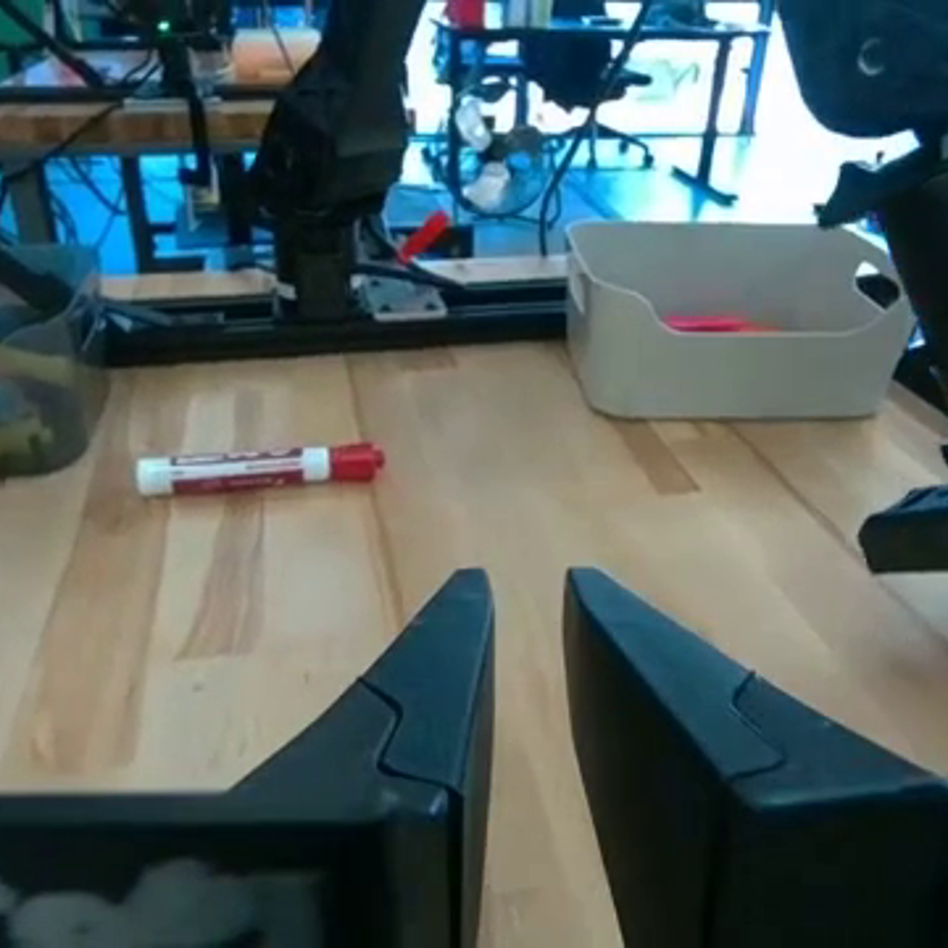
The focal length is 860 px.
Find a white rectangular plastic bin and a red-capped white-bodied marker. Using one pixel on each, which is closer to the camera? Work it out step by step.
White rectangular plastic bin: pixel (767, 275), depth: about 60.3 cm
Red-capped white-bodied marker: pixel (177, 475), depth: about 42.0 cm
Comparison: 42.0 < 60.3
Closer to the camera: red-capped white-bodied marker
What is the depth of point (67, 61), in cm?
154.2
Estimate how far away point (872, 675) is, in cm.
32.9
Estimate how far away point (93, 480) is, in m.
0.439
